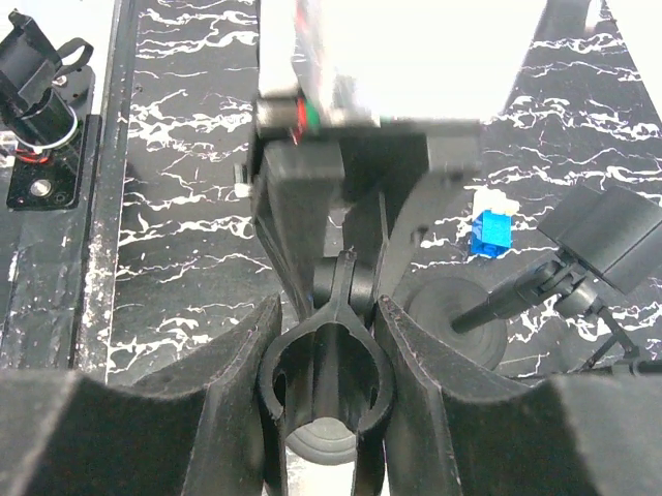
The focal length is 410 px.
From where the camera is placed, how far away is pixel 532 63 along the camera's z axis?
55.5cm

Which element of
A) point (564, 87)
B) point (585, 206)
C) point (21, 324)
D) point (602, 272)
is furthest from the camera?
point (564, 87)

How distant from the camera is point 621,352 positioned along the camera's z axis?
41.6 cm

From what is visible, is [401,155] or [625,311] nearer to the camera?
[401,155]

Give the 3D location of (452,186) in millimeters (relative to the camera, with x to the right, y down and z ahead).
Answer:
(39, -21, 129)

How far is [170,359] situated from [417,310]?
24.9 cm

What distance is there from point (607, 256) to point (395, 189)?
0.387 ft

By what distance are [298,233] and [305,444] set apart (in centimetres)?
30.0

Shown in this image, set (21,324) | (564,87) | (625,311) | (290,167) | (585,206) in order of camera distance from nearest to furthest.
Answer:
1. (290,167)
2. (585,206)
3. (21,324)
4. (625,311)
5. (564,87)

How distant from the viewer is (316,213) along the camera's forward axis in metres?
0.13

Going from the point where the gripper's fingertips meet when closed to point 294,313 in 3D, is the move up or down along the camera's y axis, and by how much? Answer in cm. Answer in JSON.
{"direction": "down", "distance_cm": 4.3}

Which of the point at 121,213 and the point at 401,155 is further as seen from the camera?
the point at 121,213

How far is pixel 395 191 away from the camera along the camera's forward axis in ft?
0.47

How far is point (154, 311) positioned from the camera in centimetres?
40.4

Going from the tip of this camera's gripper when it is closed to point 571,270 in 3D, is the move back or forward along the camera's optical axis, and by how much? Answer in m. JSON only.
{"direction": "forward", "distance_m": 0.089}

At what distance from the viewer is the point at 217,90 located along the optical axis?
502mm

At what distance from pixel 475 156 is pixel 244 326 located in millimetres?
84

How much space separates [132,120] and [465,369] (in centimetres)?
51.2

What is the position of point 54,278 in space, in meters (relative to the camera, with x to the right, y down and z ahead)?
(-0.285, 0.027, 0.412)

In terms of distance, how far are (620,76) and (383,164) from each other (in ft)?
1.98

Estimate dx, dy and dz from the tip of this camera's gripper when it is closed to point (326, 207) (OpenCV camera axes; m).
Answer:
(0.000, -0.034, -0.023)

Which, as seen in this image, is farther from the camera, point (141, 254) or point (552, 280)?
point (141, 254)

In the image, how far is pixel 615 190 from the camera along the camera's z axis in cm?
20.4

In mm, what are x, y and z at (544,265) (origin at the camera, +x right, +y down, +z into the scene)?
(135, 8, 256)

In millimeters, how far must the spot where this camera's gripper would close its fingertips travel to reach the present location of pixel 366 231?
39

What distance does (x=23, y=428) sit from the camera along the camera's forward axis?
31mm

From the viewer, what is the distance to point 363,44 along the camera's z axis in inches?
2.51
